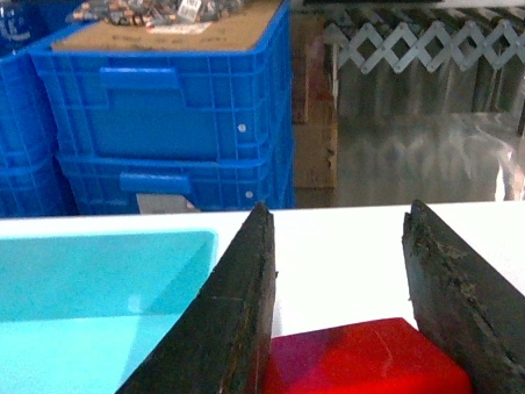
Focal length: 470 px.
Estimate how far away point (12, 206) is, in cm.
67.0
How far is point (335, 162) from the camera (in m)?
1.123
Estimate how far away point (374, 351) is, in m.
0.075
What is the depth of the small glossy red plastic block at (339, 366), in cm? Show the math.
Actual span ≈ 3.1 cm
Edges: (268, 366), (459, 366)
Span in the image = 459 − 268 = 191 px
Depth = focal length × actual span ÷ span in the image = 470 × 3.1 ÷ 191 = 7.6 cm
